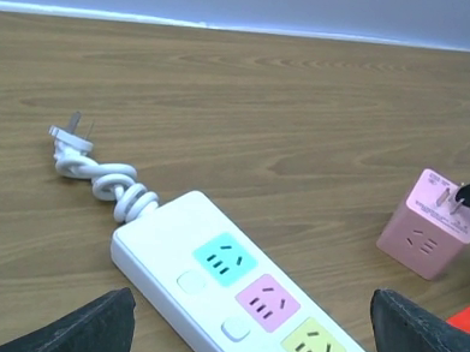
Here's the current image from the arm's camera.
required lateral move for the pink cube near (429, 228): right
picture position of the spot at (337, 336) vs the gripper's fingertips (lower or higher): lower
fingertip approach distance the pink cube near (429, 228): 6.5 in
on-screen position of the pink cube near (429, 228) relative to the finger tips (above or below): above
